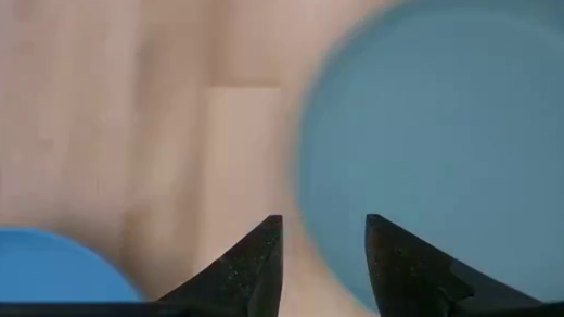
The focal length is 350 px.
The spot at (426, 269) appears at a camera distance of 7 centimetres.
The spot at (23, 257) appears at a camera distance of 21 centimetres.
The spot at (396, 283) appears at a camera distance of 8 centimetres.
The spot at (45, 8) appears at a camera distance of 24 centimetres.
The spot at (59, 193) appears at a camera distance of 23 centimetres.
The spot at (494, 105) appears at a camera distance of 19 centimetres.
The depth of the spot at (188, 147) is 22 centimetres.
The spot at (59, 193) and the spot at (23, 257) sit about 4 centimetres from each other.
